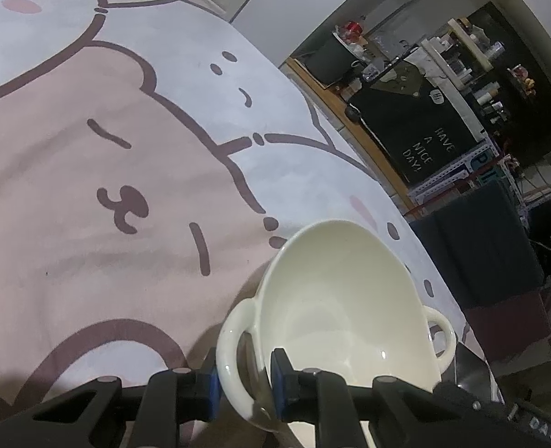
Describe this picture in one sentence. A pale cream bowl with two side handles sits tilted in view on a white and pinkish cloth with a dark cartoon-like pattern, with dark gripper parts at the bottom edge and a cluttered area in the background.
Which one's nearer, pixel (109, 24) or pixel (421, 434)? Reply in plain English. Pixel (421, 434) is nearer.
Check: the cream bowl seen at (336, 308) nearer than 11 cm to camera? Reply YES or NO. NO
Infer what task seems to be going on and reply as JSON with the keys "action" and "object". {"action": "grasp or release", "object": "pale two-handled bowl"}
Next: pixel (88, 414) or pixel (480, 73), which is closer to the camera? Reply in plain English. Pixel (88, 414), it seems.
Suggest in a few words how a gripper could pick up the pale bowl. Pinch its rim or a side handle.
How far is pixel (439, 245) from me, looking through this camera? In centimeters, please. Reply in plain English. Looks like 105.4 cm.
